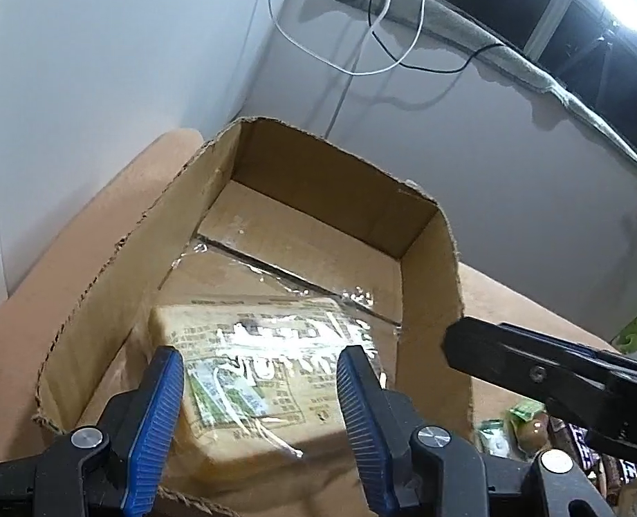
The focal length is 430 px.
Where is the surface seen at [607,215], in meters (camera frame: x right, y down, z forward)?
(0.626, -0.084, 0.756)

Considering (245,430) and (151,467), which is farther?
(245,430)

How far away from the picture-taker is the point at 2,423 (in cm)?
13.8

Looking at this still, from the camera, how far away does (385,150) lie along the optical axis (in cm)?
75.9

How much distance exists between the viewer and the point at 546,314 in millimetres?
419

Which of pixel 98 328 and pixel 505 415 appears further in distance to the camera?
pixel 505 415

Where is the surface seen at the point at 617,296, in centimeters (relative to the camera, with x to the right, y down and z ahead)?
(76.0, 10.0, 87.7)

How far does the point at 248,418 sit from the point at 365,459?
83 millimetres

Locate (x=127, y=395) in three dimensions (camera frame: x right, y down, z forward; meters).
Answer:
(-0.044, 0.033, 0.089)

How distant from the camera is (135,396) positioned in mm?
88

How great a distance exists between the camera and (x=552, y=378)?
0.113 metres

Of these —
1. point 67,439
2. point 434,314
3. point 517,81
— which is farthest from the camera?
point 517,81

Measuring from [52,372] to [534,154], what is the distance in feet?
2.658

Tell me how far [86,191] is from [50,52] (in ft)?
0.411

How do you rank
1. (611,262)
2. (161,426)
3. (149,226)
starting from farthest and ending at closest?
(611,262) > (149,226) > (161,426)

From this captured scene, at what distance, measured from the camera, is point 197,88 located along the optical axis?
393 mm

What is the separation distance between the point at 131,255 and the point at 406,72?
631 millimetres

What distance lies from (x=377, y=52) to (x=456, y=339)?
633mm

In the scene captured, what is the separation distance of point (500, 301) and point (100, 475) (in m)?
0.390

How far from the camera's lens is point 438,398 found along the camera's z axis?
8.20 inches

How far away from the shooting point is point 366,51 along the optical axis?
0.652 metres

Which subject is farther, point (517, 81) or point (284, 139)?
point (517, 81)

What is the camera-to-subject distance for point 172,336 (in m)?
0.170
